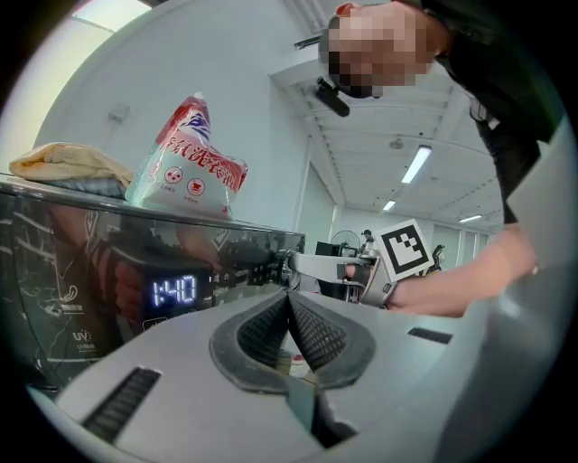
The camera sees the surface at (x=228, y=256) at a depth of 12.1 centimetres.
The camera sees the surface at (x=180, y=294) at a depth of 8.0 centimetres.
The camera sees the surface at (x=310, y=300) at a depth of 9.1 centimetres.
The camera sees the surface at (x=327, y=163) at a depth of 254.8 centimetres.
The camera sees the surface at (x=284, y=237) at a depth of 22.1 centimetres.
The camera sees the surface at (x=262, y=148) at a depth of 111.8 centimetres.
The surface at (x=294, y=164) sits 166.9 centimetres from the camera.
